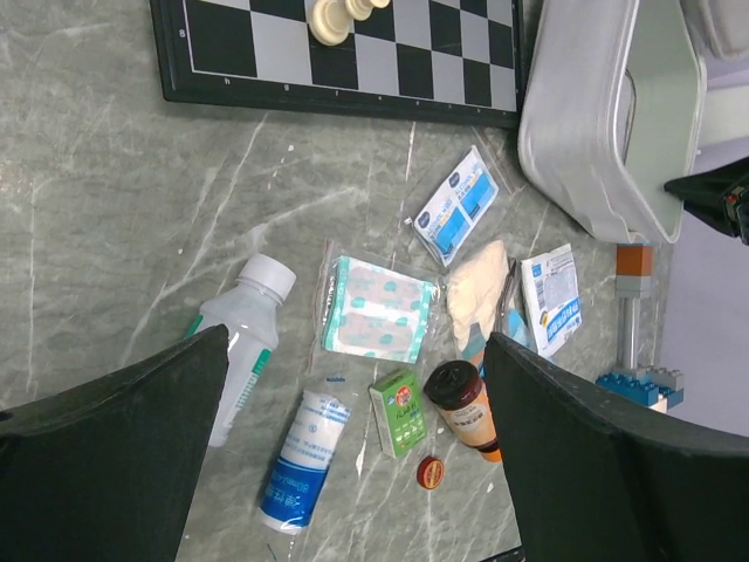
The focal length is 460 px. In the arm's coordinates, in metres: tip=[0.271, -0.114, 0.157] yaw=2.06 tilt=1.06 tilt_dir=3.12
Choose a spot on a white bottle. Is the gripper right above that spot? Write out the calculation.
White bottle: at (246, 309)
Going straight down, the gripper lands at: (217, 313)
Offset right in the image ≈ 0.012 m
Offset up in the image ≈ 0.001 m
Image right, in the arm's axes = (cos(yaw), sin(yaw)) = (cos(2.06), sin(2.06)) = (-0.470, 0.883)
Image up, in the arm's axes = (-sin(yaw), cos(yaw)) = (-0.883, -0.470)
Move = offset right * image right + offset up * image up = 0.012 * (-0.470, 0.883) + 0.001 * (-0.883, -0.470) = (-0.007, 0.010) m
New position = tip + move = (0.271, -0.114) + (-0.007, 0.010) = (0.264, -0.104) m
Length of the move = sqrt((-0.007)^2 + 0.010^2) = 0.012 m
Lined up (within 0.02 m)? 0.012 < 0.02, so yes
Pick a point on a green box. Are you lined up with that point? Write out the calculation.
Green box: at (396, 392)
Going straight down, the gripper lands at: (217, 313)
Offset right in the image ≈ 0.141 m
Offset up in the image ≈ -0.066 m
Image right, in the arm's axes = (cos(yaw), sin(yaw)) = (cos(2.06), sin(2.06)) = (-0.470, 0.883)
Image up, in the arm's axes = (-sin(yaw), cos(yaw)) = (-0.883, -0.470)
Move = offset right * image right + offset up * image up = 0.141 * (-0.470, 0.883) + (-0.066) * (-0.883, -0.470) = (-0.008, 0.156) m
New position = tip + move = (0.271, -0.114) + (-0.008, 0.156) = (0.263, 0.042) m
Length of the move = sqrt((-0.008)^2 + 0.156^2) = 0.156 m
Lined up (within 0.02 m)? 0.156 >= 0.02, so no
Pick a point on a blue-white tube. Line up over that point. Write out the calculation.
Blue-white tube: at (300, 471)
Going straight down, the gripper lands at: (217, 313)
Offset right in the image ≈ 0.054 m
Offset up in the image ≈ -0.099 m
Image right, in the arm's axes = (cos(yaw), sin(yaw)) = (cos(2.06), sin(2.06)) = (-0.470, 0.883)
Image up, in the arm's axes = (-sin(yaw), cos(yaw)) = (-0.883, -0.470)
Move = offset right * image right + offset up * image up = 0.054 * (-0.470, 0.883) + (-0.099) * (-0.883, -0.470) = (0.062, 0.094) m
New position = tip + move = (0.271, -0.114) + (0.062, 0.094) = (0.333, -0.020) m
Length of the move = sqrt(0.062^2 + 0.094^2) = 0.113 m
Lined up before moving (within 0.02 m)? 0.113 >= 0.02, so no
